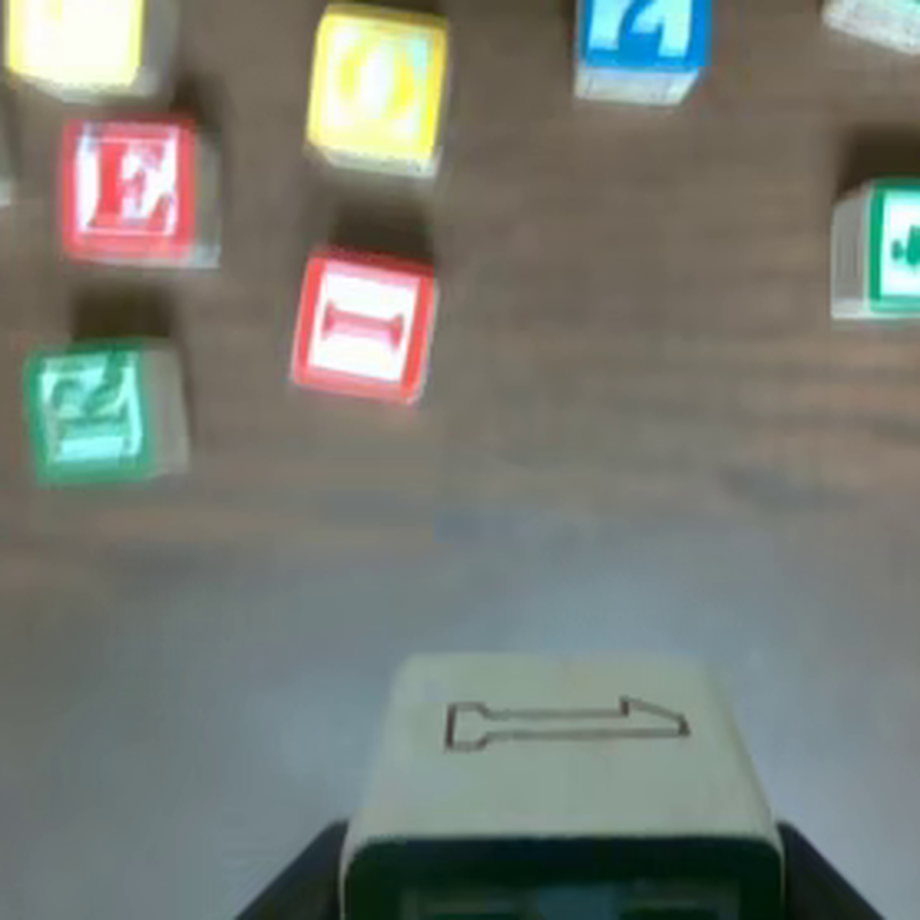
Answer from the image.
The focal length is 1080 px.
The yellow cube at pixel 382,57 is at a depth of 24.8 cm.
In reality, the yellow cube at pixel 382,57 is 3.1 cm wide.
